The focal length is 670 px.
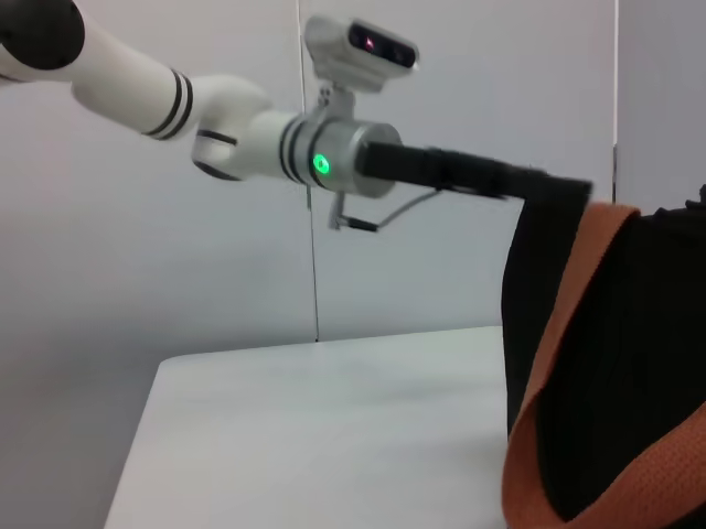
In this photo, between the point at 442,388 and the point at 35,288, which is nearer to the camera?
the point at 442,388

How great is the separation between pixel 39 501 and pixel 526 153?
0.744 m

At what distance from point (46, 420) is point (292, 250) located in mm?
357

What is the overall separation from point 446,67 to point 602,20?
208 millimetres

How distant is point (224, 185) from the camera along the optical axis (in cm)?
79.6

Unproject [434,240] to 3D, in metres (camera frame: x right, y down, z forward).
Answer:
(0.095, -0.033, 0.861)

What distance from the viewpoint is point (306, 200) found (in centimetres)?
81.7

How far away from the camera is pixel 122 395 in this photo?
0.819 meters

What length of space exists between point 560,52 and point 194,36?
1.459ft

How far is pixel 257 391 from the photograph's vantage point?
688mm

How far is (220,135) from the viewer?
547 mm

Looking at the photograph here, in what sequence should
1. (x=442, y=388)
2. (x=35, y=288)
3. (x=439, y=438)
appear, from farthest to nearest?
(x=35, y=288) → (x=442, y=388) → (x=439, y=438)

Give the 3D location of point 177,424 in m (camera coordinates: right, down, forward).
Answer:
(-0.166, 0.144, 0.609)

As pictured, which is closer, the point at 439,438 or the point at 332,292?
the point at 439,438

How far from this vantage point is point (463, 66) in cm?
82.4

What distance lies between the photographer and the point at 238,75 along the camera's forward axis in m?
0.774

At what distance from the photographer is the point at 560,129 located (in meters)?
0.862

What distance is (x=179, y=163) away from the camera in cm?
78.4

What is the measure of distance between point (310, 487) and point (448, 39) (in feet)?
1.852

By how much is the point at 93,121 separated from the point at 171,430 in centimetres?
37.4

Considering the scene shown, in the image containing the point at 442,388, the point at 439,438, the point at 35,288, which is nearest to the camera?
the point at 439,438

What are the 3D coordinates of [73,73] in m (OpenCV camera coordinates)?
(-0.193, -0.130, 0.453)
